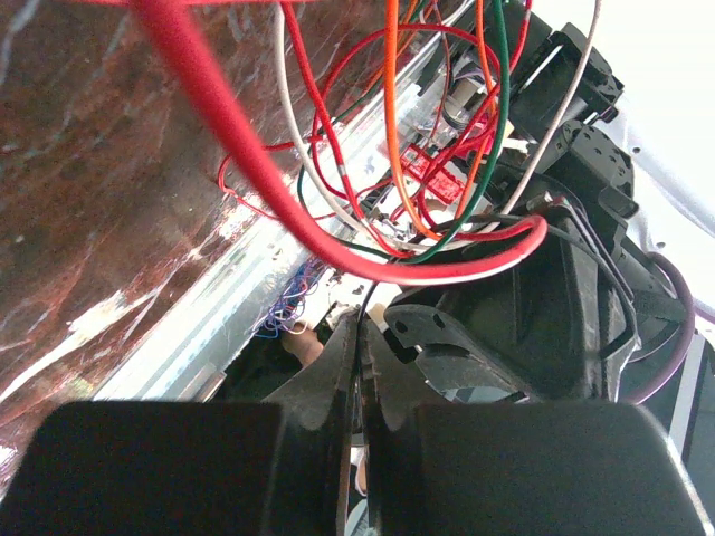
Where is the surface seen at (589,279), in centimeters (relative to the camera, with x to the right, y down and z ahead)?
(8.0, 0.3, 15.0)

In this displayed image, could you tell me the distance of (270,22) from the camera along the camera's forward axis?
0.098 m

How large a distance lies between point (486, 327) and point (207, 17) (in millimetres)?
137

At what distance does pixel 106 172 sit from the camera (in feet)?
0.268

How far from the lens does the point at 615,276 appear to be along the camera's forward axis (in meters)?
0.165

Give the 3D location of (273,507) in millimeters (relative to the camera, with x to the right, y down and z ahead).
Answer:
(-6, 17, 32)

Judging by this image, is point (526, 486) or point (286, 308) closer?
point (526, 486)

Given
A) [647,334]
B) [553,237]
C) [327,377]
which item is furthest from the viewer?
[647,334]

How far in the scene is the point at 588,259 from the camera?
0.518ft

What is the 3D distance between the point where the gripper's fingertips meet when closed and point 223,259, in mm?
91

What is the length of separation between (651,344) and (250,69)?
0.854ft

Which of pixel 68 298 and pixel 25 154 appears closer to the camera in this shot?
pixel 25 154

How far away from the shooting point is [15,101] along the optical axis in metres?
0.055

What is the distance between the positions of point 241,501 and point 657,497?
0.029 m

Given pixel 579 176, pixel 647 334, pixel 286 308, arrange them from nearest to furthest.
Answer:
pixel 647 334, pixel 579 176, pixel 286 308

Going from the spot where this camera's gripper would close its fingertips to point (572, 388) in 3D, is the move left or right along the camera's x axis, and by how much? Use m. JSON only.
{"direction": "right", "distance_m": 0.064}

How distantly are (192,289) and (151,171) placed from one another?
113 millimetres

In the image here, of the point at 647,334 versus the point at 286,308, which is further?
the point at 286,308

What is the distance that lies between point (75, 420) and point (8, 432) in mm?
126

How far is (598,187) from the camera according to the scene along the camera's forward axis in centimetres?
28.5

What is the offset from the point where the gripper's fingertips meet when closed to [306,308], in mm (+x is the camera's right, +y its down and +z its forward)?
(-95, 58, 699)

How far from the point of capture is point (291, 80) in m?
0.133

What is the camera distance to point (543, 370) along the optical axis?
13.2cm

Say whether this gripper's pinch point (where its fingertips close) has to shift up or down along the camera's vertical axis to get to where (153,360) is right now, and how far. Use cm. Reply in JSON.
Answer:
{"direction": "down", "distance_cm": 2.7}

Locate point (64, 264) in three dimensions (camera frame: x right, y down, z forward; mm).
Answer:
(-62, -1, 90)

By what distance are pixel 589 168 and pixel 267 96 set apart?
0.244m

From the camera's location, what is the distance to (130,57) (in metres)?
0.067
